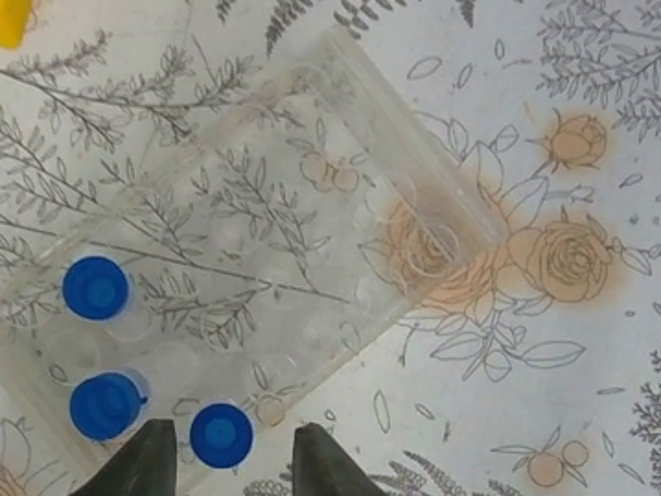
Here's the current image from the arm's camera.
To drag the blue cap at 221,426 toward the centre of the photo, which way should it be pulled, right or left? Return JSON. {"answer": "right"}
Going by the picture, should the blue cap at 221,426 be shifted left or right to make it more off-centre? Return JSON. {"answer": "left"}
